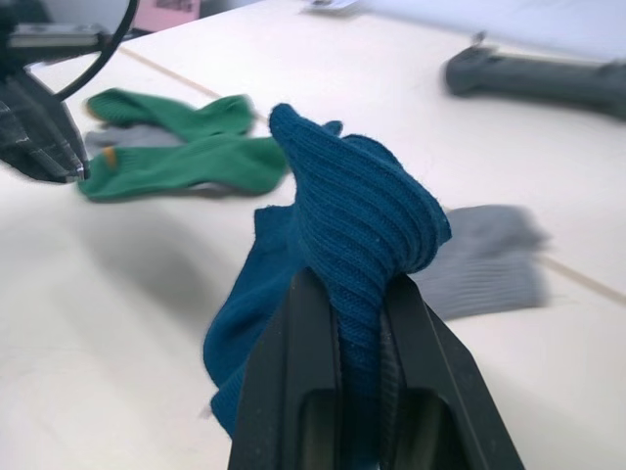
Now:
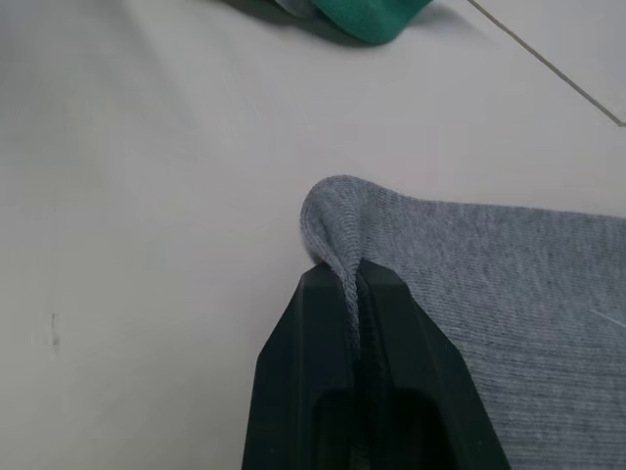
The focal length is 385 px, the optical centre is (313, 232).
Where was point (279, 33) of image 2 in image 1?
[222, 203]
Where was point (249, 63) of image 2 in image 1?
[212, 223]
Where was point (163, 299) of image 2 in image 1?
[205, 332]
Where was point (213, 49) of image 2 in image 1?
[193, 222]
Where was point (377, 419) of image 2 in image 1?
on the gripper
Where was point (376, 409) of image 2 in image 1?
on the gripper
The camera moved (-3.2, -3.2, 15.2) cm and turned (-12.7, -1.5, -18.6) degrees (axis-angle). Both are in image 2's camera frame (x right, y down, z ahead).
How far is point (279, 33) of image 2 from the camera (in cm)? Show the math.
Same point in image 1: (222, 203)
Lens distortion: small
Corrected for the turn = (222, 203) rotated by (12.7, 1.5, 18.6) degrees = (257, 88)
Parallax in y = 88 - 33 = 55 px
Pixels from centre = 88 - 232 = -144 px
Depth = (focal length × move down - pixels from centre × move ahead) / parallax = (385 × (-3.2) - (-144) × 15.2) / 55 = (-1232 - (-2188.8)) / 55 = 956.8 / 55 = 17.4 cm
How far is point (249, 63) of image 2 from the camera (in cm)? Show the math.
Same point in image 1: (212, 223)
Lens distortion: small
Corrected for the turn = (212, 223) rotated by (12.7, 1.5, 18.6) degrees = (241, 106)
Parallax in y = 106 - 63 = 43 px
Pixels from centre = 106 - 232 = -126 px
Depth = (focal length × move down - pixels from centre × move ahead) / parallax = (385 × (-3.2) - (-126) × 15.2) / 43 = (-1232 - (-1915.2)) / 43 = 683.2 / 43 = 15.9 cm
